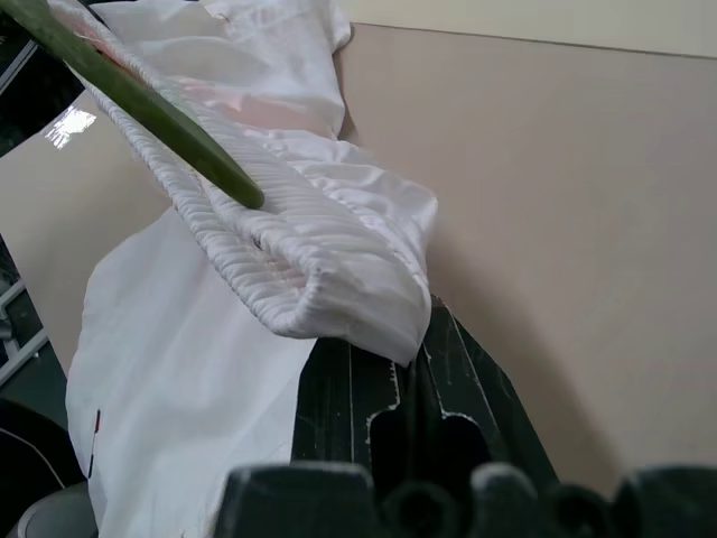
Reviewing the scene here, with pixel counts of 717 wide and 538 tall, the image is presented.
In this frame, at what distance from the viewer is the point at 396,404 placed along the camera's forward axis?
2.37 inches

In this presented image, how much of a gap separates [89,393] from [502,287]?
254mm

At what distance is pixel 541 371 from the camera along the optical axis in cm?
17.9

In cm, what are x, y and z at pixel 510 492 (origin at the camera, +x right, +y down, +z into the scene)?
(1.9, 2.7, 5.3)

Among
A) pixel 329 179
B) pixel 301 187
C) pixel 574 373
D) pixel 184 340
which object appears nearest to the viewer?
pixel 301 187

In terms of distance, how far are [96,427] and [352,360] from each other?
0.249 meters

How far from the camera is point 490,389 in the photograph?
6.3 cm

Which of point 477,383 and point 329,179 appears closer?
point 477,383

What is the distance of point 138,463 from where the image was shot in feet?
0.702

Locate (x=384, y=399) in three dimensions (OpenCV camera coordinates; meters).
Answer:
(0.004, 0.018, 0.061)

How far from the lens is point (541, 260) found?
8.16 inches

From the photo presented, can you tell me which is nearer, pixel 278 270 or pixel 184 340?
pixel 278 270

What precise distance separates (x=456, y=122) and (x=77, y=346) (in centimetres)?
30.1

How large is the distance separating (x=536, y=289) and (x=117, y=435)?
22.4cm

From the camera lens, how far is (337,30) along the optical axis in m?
0.378

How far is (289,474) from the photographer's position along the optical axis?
0.165 feet

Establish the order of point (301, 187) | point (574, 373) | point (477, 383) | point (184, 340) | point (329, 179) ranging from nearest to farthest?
point (477, 383) < point (301, 187) < point (329, 179) < point (574, 373) < point (184, 340)

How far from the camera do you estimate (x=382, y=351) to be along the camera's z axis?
0.215 ft

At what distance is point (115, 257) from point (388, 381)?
0.315m

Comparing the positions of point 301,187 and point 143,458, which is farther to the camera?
point 143,458

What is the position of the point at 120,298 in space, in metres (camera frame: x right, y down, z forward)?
(-0.160, 0.022, 0.301)

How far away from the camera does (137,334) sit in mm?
270

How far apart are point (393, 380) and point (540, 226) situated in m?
0.182
